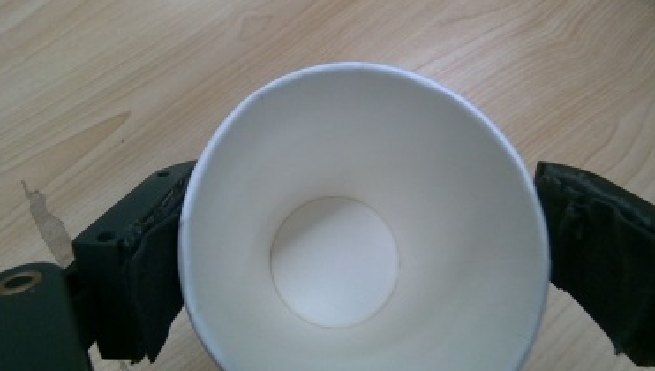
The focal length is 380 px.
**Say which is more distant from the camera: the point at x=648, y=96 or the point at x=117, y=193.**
The point at x=648, y=96

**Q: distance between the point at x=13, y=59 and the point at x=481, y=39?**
0.230 metres

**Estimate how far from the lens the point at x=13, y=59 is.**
0.179 metres

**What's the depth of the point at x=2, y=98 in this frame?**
0.174 metres

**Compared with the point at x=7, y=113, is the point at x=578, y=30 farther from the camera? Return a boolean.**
True

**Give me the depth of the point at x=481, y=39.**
0.195 metres

